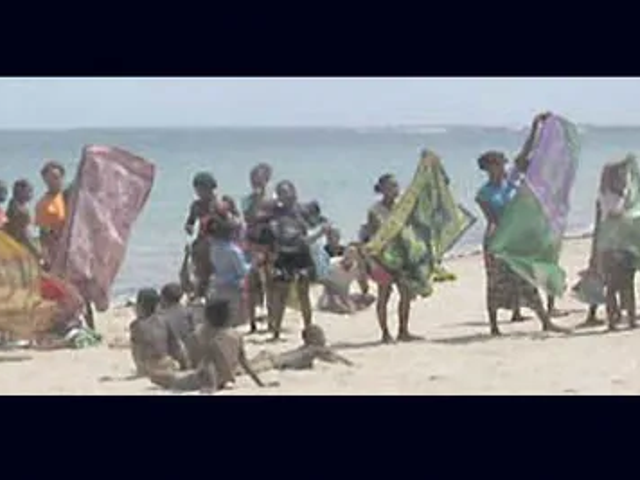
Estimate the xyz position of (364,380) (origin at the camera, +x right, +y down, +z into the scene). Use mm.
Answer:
(256, 814, 10805)

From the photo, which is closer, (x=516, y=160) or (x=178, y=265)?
(x=516, y=160)

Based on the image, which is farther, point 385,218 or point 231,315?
point 385,218

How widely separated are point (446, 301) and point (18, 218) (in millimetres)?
4711

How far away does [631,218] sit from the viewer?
12.7m

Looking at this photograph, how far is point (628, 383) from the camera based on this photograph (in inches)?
404

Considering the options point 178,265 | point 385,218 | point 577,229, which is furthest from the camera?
point 577,229

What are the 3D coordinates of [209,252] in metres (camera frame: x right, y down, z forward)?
(-0.75, 0.09, 12.74)

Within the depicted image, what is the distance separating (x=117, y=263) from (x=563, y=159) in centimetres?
319

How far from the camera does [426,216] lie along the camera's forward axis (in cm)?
1247

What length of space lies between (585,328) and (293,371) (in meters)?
2.79

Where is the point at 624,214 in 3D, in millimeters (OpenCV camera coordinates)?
(2087, -173, 12672)

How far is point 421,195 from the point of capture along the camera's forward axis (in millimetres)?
12404

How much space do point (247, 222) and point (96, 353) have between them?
4.82ft

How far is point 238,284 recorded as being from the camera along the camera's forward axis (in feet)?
41.4

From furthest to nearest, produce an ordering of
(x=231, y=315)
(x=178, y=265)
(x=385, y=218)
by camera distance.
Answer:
(x=178, y=265) → (x=385, y=218) → (x=231, y=315)

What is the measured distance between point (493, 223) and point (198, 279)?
6.89ft

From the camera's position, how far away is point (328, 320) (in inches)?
572

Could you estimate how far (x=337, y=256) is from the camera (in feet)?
50.8

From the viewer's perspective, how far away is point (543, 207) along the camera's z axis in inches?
494

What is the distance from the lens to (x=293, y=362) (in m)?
11.2

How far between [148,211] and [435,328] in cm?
2170

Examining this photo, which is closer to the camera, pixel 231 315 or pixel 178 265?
pixel 231 315
